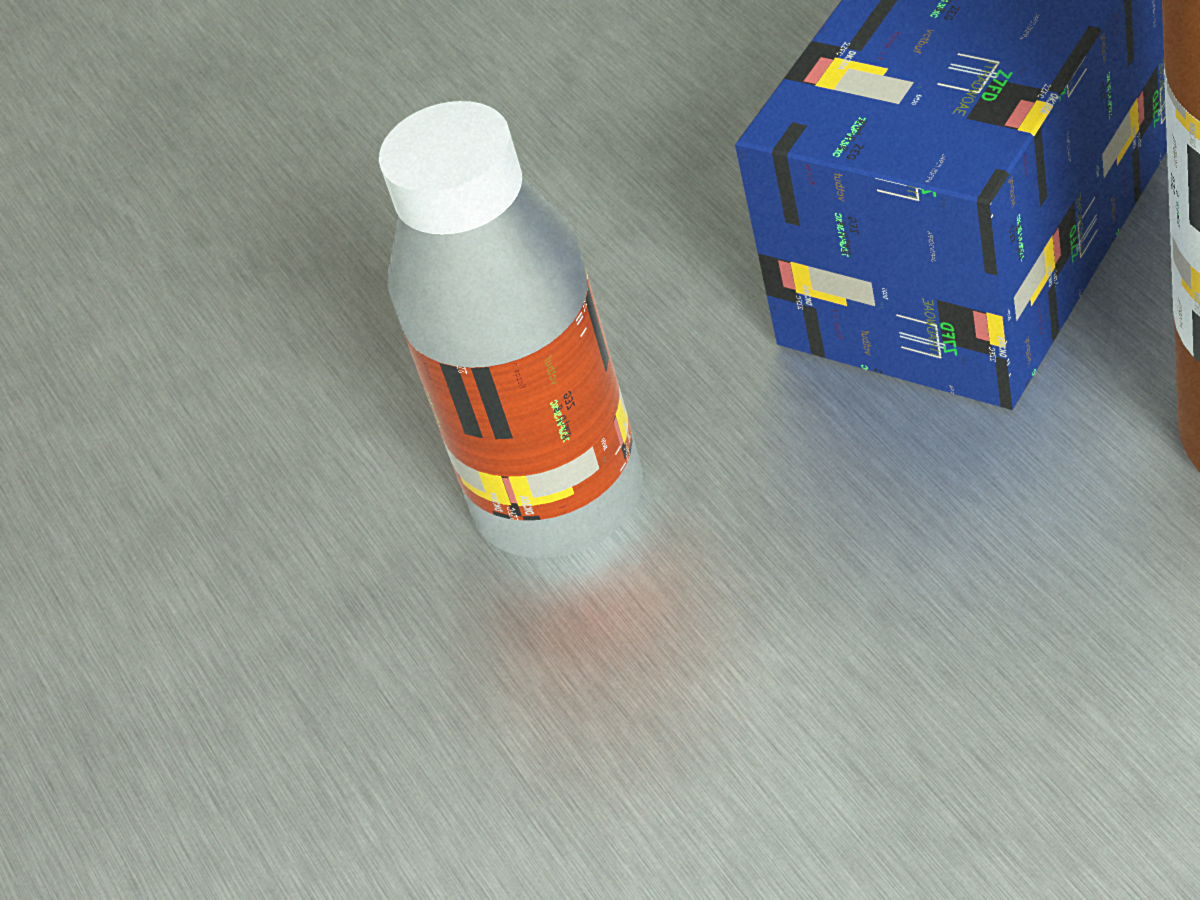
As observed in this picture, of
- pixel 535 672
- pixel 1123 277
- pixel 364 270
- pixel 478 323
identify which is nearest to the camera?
pixel 478 323

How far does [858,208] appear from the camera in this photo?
1.932 feet

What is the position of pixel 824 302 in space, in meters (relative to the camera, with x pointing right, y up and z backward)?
(0.058, 0.038, -0.623)

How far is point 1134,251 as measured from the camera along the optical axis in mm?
645

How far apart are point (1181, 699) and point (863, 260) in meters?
0.134

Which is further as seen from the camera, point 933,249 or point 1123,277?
point 1123,277

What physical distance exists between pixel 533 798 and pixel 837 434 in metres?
0.128

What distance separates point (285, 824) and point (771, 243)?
18.9cm

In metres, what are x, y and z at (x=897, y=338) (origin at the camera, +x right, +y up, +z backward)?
(0.076, 0.028, -0.618)

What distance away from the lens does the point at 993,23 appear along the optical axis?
0.605 m

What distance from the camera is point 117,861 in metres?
0.578

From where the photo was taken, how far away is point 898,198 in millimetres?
578

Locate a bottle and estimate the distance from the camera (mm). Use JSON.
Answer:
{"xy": [506, 337], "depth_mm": 557}

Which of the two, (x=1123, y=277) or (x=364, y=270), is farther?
(x=364, y=270)

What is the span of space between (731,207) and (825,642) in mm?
159

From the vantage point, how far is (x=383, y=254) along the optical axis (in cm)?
70.4

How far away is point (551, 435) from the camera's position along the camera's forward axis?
0.583m

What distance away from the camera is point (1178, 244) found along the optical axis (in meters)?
0.544
